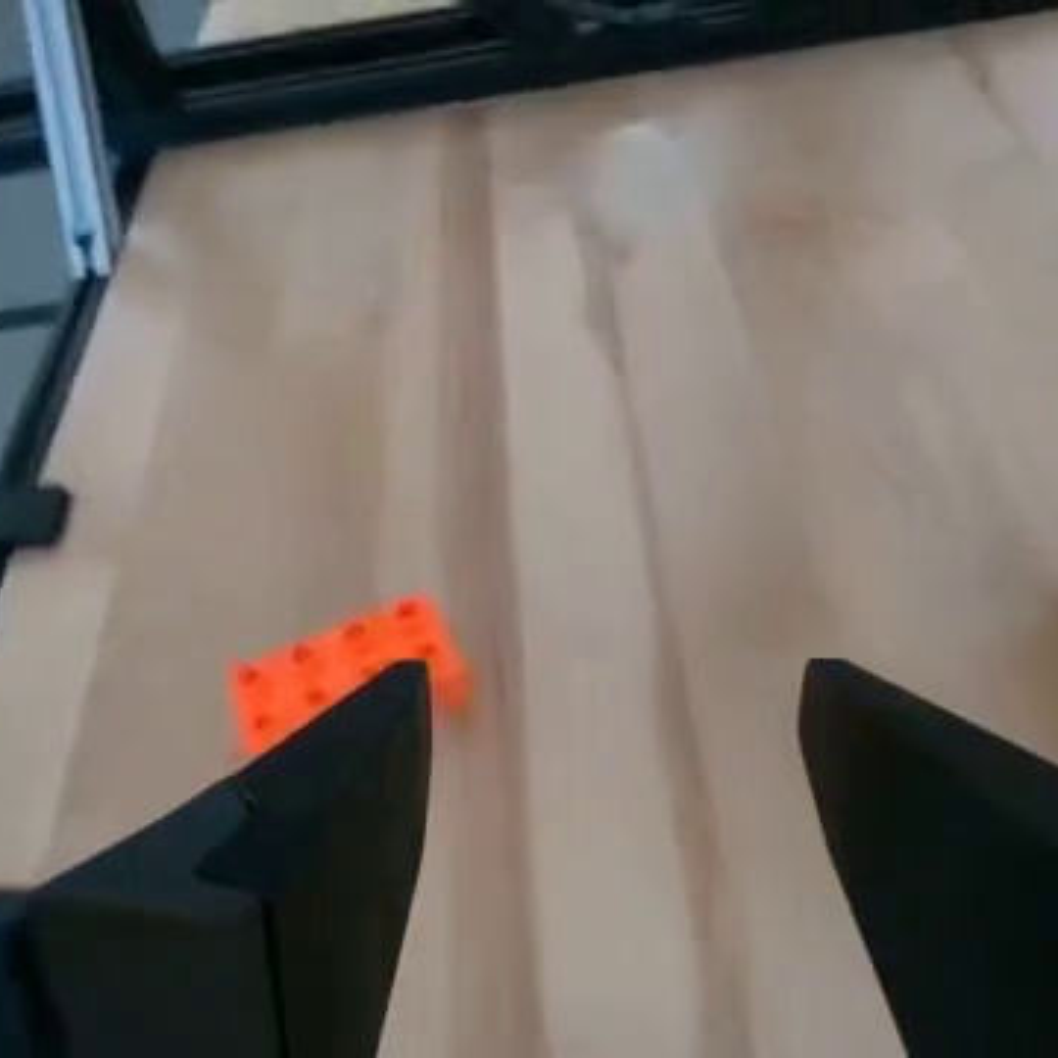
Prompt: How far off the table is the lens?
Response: 238 millimeters

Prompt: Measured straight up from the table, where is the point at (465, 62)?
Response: 18 millimeters

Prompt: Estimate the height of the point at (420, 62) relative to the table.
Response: 18 millimeters

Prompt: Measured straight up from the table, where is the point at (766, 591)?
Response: 0 millimeters

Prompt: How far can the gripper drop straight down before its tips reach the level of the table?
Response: 141 millimeters

